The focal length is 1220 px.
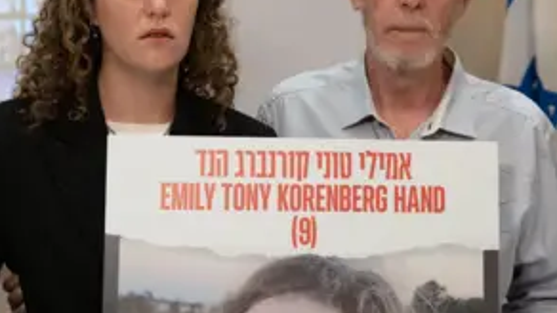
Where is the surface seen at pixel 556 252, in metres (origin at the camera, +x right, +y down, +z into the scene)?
(0.43, 0.15, 1.89)

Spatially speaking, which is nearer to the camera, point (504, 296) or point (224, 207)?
point (224, 207)

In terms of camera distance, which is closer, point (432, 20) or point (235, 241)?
point (235, 241)

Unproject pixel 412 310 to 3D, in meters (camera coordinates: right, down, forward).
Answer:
(0.17, 0.19, 1.51)

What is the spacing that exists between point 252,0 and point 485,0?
2.62 ft

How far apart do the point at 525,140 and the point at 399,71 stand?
23cm

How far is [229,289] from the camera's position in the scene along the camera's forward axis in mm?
1503

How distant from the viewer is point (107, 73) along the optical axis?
1.74m

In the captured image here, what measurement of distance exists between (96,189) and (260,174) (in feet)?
0.84

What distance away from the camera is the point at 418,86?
1.95 metres

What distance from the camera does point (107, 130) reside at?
169 centimetres

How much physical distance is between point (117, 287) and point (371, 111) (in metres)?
0.64

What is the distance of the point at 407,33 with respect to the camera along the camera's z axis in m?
1.88

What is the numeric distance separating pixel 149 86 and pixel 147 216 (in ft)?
0.90

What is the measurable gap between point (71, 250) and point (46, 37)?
1.06 ft

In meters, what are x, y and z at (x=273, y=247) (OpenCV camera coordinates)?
(-0.01, 0.11, 1.51)

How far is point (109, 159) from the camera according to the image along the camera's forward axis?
1.50 meters

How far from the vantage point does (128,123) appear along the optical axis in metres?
1.73

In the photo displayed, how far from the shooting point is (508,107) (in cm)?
197

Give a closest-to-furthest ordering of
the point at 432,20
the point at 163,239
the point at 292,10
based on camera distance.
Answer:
1. the point at 163,239
2. the point at 432,20
3. the point at 292,10

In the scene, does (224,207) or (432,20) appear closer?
(224,207)

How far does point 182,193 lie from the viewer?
1516mm

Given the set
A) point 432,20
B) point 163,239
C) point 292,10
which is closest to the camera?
point 163,239
